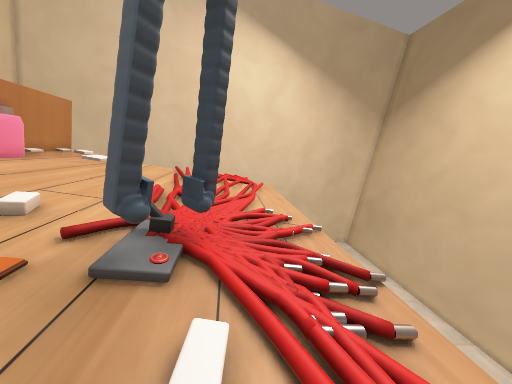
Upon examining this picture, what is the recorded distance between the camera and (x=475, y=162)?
133.3 centimetres

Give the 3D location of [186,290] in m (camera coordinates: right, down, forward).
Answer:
(-0.071, 0.100, 0.193)

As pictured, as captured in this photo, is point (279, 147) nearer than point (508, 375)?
No

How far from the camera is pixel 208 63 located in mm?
224

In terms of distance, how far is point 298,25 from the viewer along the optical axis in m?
1.867

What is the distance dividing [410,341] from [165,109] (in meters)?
2.186

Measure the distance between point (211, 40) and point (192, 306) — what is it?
0.283 m

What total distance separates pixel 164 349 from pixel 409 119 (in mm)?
2504

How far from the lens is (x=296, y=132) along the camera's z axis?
6.863ft

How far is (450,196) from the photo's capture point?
1446 mm

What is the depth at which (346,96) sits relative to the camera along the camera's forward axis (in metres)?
2.086

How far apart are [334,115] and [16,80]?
2.984 metres

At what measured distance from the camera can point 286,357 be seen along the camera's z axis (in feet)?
0.454

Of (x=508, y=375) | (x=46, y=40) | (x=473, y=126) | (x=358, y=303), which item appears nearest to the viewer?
(x=358, y=303)

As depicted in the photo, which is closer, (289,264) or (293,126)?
(289,264)

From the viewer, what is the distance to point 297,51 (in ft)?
6.287

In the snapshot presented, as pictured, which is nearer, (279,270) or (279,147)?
(279,270)

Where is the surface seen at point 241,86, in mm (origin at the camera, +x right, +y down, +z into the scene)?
(-146, -1062, 1912)

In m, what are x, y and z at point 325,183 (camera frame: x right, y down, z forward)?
(0.833, -0.102, 2.275)

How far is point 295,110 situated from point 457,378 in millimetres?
2161

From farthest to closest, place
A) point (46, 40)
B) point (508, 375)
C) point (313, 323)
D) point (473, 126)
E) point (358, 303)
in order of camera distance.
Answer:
point (46, 40)
point (473, 126)
point (508, 375)
point (358, 303)
point (313, 323)

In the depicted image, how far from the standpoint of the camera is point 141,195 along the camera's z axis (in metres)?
0.188

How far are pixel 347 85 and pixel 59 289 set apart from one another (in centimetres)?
254.8
